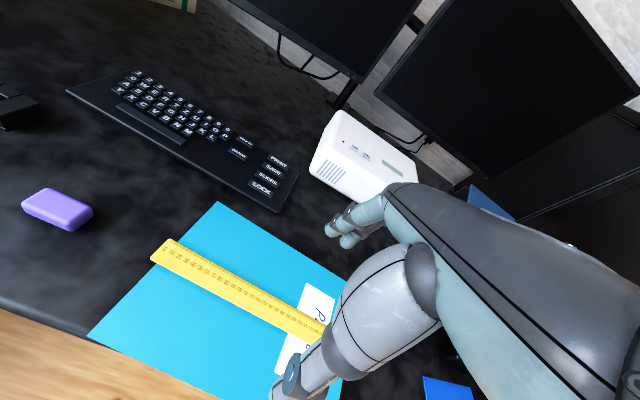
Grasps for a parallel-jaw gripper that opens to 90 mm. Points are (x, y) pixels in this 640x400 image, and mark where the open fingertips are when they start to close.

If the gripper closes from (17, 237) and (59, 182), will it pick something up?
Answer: Yes

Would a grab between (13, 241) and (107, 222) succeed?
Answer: No

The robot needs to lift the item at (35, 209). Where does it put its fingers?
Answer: [[36, 230], [83, 197]]

